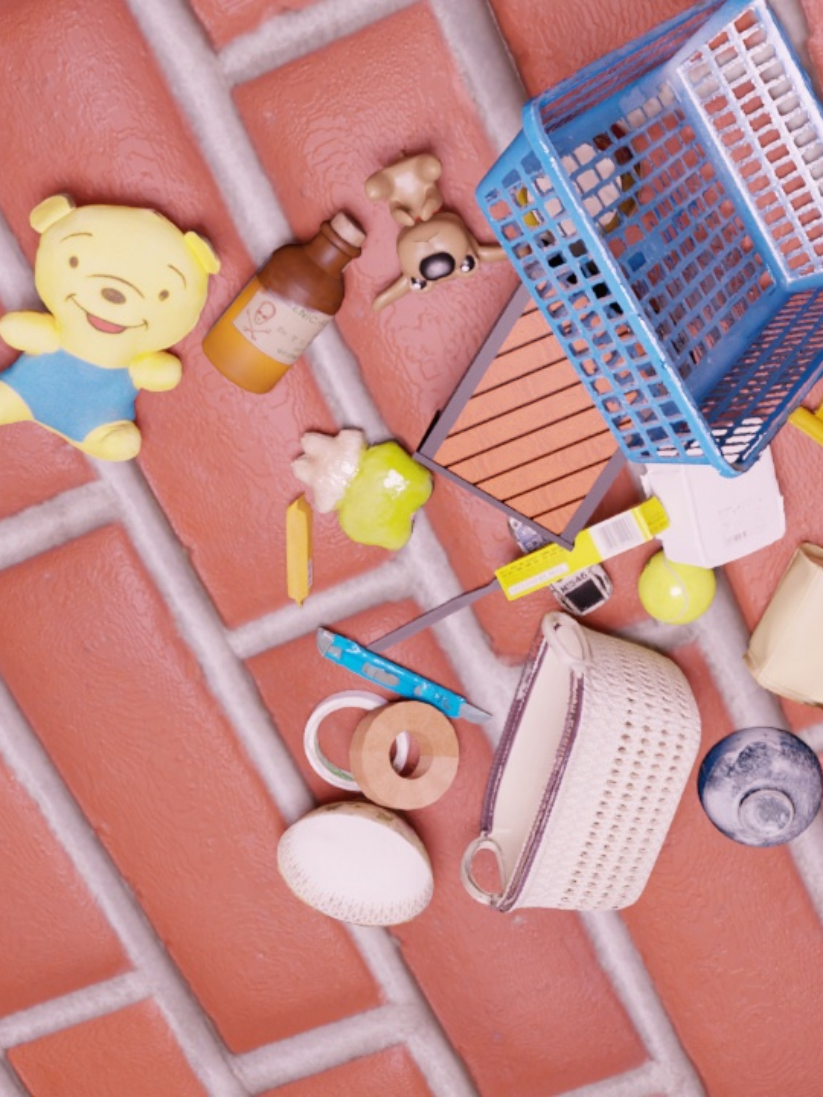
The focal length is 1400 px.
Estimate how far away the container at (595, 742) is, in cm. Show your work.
Opposite edges: (607, 633), (504, 912)
True size: about 25.1 cm
Size in the image = sqrt((607 - 504)^2 + (912 - 633)^2) = 297 px
Distance = focal length * true size / size in the image = 1400 * 25.1 / 297 = 118.3 cm
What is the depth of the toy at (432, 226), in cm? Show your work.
Opposite edges: (372, 306), (506, 256)
True size: about 11.0 cm
Size in the image = sqrt((506 - 372)^2 + (306 - 256)^2) = 143 px
Distance = focal length * true size / size in the image = 1400 * 11.0 / 143 = 107.7 cm
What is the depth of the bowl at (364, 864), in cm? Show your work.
Opposite edges: (276, 863), (430, 863)
True size: about 13.9 cm
Size in the image = 430 - 276 = 154 px
Distance = focal length * true size / size in the image = 1400 * 13.9 / 154 = 126.4 cm
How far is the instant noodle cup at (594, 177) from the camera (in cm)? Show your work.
Opposite edges: (574, 146), (619, 227)
True size: about 7.0 cm
Size in the image = sqrt((619 - 574)^2 + (227 - 146)^2) = 93 px
Distance = focal length * true size / size in the image = 1400 * 7.0 / 93 = 105.4 cm
